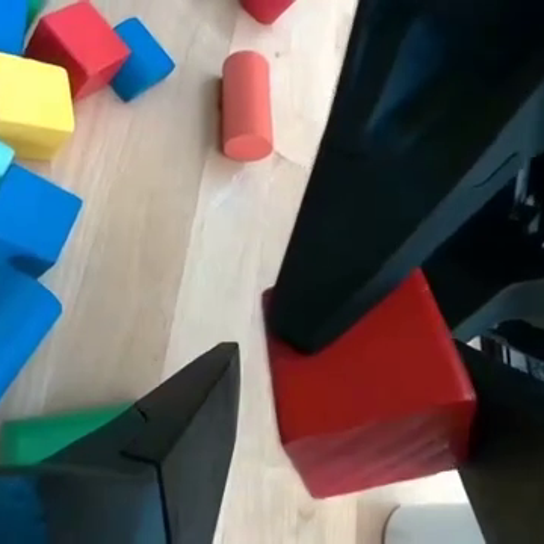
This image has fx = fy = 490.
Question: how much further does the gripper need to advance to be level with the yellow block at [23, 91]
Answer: It's 0.110 m.

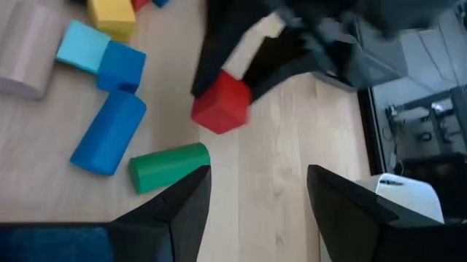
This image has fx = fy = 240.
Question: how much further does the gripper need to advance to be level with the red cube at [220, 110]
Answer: It's 0.052 m.

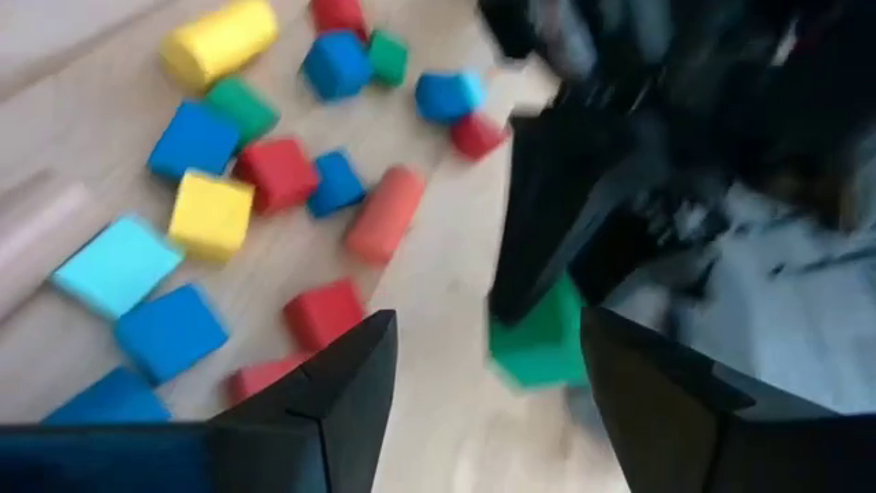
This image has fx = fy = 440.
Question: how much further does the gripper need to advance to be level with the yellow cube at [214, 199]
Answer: It's 0.099 m.

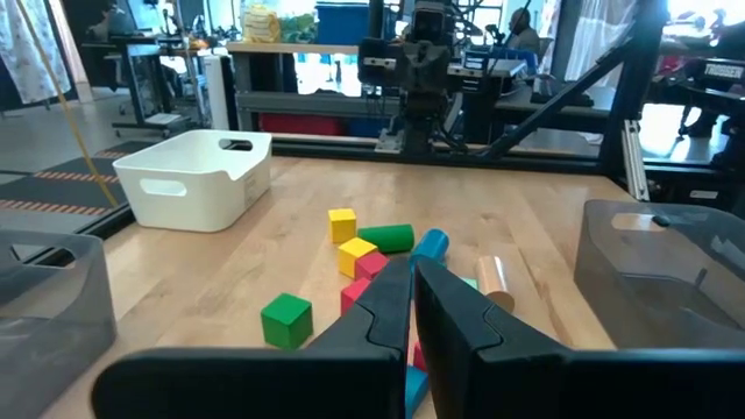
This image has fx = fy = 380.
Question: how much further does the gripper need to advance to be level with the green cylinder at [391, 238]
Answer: It's 0.292 m.

